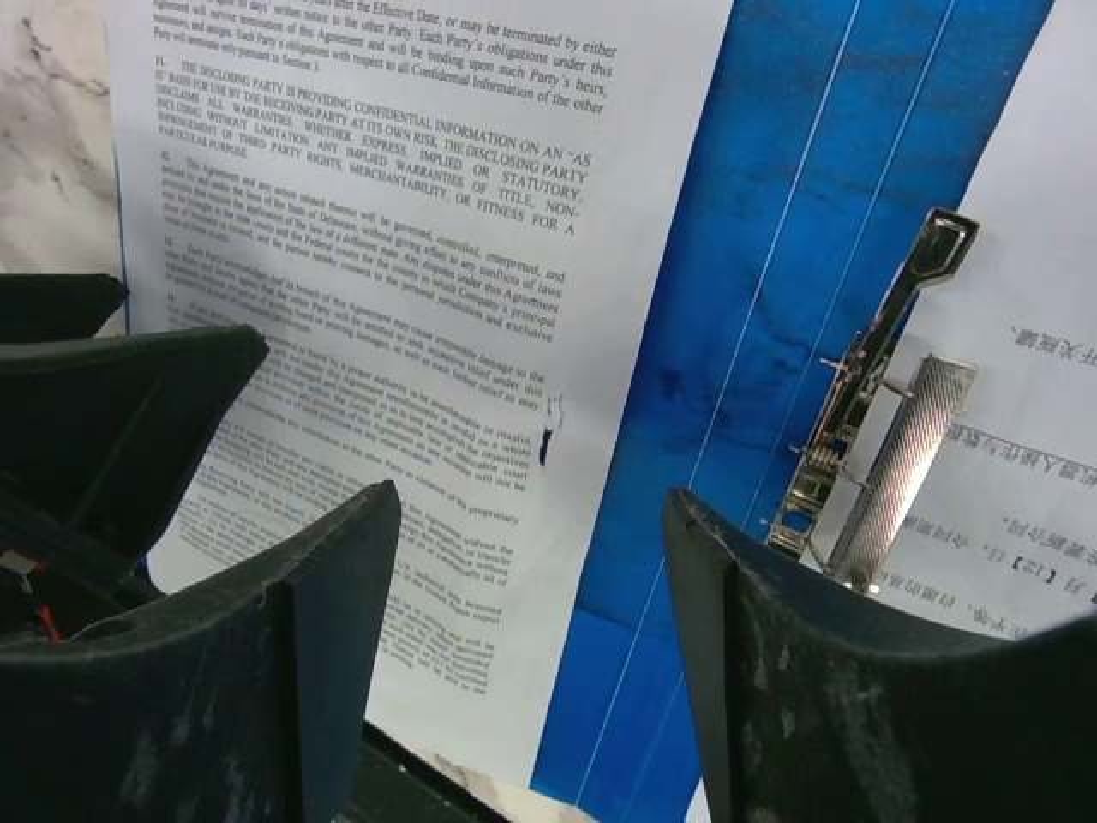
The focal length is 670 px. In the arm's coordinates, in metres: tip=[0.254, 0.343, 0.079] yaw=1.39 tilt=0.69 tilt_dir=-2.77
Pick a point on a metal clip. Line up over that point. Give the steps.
Metal clip: pixel (943, 244)
Going straight down, the gripper lands at: (614, 426)
Error right in the picture ≈ 0.077 m
Error up in the picture ≈ 0.055 m
Picture right, in the arm's axes = (cos(yaw), sin(yaw)) = (cos(1.39), sin(1.39)) = (0.180, 0.984)
Picture up, in the arm's axes = (-sin(yaw), cos(yaw)) = (-0.984, 0.180)
Move = error right · picture right + error up · picture up = 0.077 · (0.180, 0.984) + 0.055 · (-0.984, 0.180) = (-0.040, 0.086) m
New position = tip + move = (0.254, 0.343) + (-0.040, 0.086) = (0.214, 0.429) m
Distance to move = √((-0.040)² + 0.086²) = 0.095 m
Lined up to begin with (within 0.02 m)? 0.095 ≥ 0.02, so no
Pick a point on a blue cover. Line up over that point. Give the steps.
Blue cover: pixel (851, 112)
Going straight down, the gripper lands at: (614, 426)
Error right in the picture ≈ 0.057 m
Error up in the picture ≈ 0.084 m
Picture right, in the arm's axes = (cos(yaw), sin(yaw)) = (cos(1.39), sin(1.39)) = (0.180, 0.984)
Picture up, in the arm's axes = (-sin(yaw), cos(yaw)) = (-0.984, 0.180)
Move = error right · picture right + error up · picture up = 0.057 · (0.180, 0.984) + 0.084 · (-0.984, 0.180) = (-0.072, 0.071) m
New position = tip + move = (0.254, 0.343) + (-0.072, 0.071) = (0.182, 0.414) m
Distance to move = √((-0.072)² + 0.071²) = 0.101 m
Lined up to begin with (within 0.02 m)? 0.101 ≥ 0.02, so no
